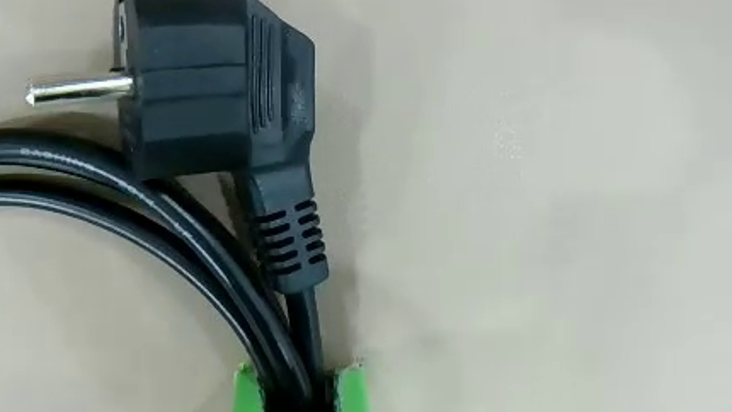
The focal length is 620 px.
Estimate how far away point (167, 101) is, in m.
0.098
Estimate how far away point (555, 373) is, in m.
0.162
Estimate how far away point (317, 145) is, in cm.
13.4
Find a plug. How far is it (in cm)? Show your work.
Pixel: (211, 82)
Opposite edges: (183, 175), (293, 29)
Size in the image = √((293 − 183)² + (175 − 29)²) = 183 px
Real size ≈ 3.2 cm
Depth = focal length × real size / size in the image = 620 × 3.2 / 183 = 10.8 cm
